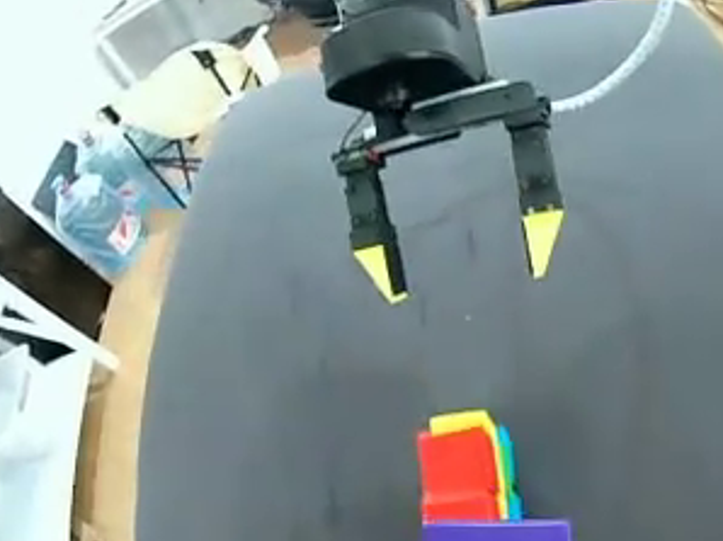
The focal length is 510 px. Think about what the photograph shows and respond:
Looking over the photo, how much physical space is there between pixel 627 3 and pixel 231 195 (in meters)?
0.580

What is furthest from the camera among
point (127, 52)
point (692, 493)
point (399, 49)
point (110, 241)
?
point (127, 52)

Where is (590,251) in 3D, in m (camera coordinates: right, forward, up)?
(0.179, 0.376, 0.020)

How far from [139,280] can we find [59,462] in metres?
0.790

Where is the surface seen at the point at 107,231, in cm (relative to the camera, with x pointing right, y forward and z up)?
(-105.3, 192.9, 20.6)

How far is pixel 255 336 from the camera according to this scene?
462mm

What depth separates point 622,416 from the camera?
294mm

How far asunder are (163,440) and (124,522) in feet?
4.011

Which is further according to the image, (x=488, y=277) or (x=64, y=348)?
(x=64, y=348)

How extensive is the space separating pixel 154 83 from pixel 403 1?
56.18 inches

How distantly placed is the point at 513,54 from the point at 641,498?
1.704 feet

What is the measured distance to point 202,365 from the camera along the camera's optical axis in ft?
1.549

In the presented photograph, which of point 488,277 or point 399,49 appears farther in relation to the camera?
point 488,277

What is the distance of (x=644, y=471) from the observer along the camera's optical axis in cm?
26.8

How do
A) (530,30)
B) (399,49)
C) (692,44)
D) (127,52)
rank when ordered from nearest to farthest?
(399,49)
(692,44)
(530,30)
(127,52)

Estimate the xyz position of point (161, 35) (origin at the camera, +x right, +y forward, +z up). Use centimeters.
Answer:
(-135.3, 287.6, 153.8)

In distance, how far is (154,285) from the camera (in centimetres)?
189.2

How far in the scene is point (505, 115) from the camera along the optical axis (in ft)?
0.876

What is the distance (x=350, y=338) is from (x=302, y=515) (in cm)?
14.6

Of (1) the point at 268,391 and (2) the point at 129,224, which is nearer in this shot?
(1) the point at 268,391

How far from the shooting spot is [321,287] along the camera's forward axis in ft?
1.516

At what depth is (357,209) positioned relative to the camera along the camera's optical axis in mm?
325

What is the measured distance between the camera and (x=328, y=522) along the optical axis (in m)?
0.336
